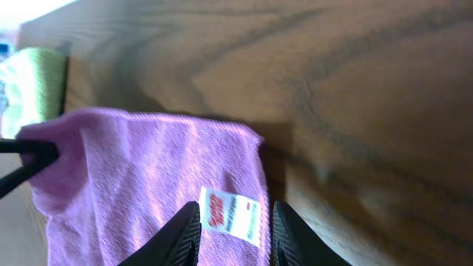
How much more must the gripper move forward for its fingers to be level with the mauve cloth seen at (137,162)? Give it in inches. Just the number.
3.7
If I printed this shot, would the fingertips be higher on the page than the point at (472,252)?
yes
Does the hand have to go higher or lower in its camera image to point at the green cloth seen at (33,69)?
up
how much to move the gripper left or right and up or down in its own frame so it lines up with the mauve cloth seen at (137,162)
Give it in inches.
3.1 left and 1.2 down
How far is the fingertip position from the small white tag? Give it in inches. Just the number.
1.5
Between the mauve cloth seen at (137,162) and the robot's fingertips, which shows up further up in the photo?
the mauve cloth seen at (137,162)
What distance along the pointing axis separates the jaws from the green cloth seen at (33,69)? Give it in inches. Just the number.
9.9
